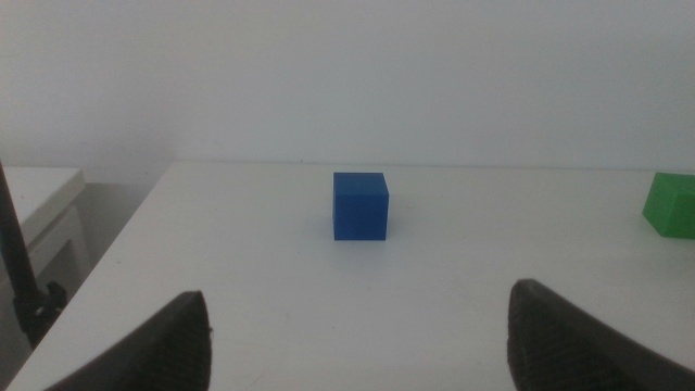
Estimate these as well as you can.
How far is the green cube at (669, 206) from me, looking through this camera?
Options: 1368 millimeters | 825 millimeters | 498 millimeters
498 millimeters
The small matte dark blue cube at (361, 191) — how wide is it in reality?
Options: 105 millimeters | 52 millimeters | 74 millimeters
52 millimeters
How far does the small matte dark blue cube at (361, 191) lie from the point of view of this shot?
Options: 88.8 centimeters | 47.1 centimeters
47.1 centimeters
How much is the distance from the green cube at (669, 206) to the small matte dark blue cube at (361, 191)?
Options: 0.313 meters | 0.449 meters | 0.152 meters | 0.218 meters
0.313 meters
